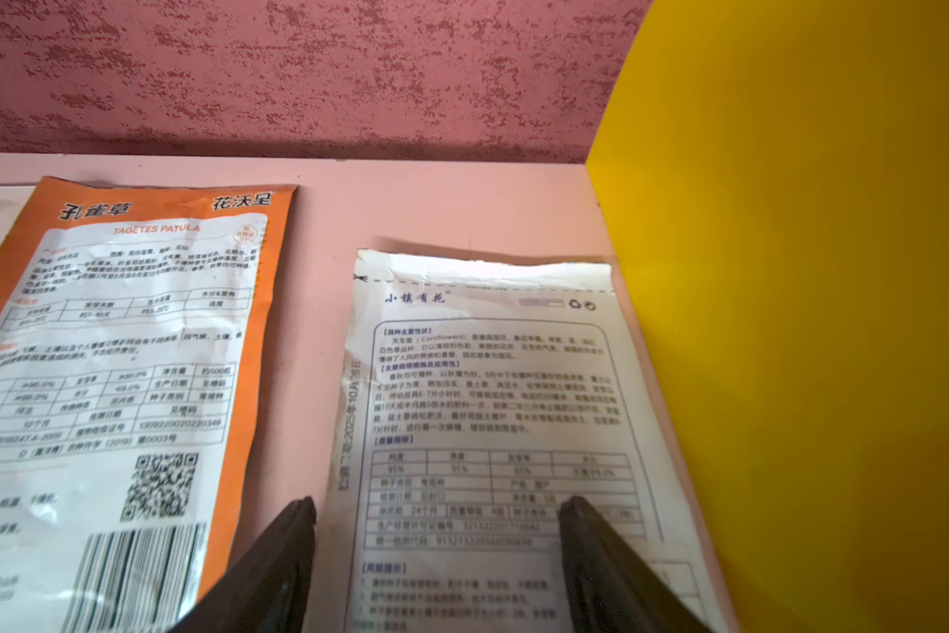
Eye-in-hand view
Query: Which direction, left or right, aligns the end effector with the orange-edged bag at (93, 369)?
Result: left
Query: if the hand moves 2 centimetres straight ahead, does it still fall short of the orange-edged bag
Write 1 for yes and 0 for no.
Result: 1
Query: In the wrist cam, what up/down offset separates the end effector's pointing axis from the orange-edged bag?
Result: 1.8 centimetres up
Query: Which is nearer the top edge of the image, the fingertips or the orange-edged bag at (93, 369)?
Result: the orange-edged bag at (93, 369)
